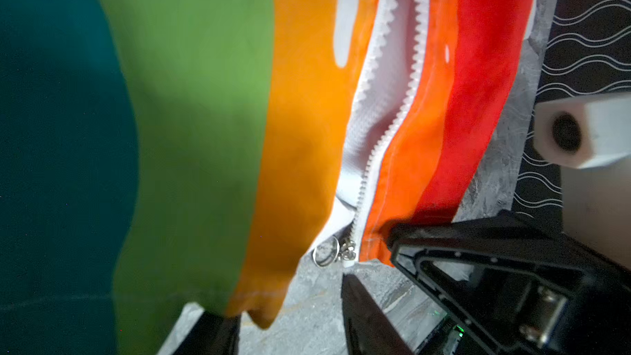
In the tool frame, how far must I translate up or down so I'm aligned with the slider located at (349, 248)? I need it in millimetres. 35 millimetres down.
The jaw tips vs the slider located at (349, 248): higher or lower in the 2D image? Lower.
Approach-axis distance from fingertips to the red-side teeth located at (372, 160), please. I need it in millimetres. 47 millimetres.
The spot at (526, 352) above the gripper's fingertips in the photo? No.
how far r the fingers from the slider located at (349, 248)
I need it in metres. 0.074 metres.
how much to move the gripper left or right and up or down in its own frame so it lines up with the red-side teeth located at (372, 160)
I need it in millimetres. 43 millimetres to the right / 30 millimetres up.
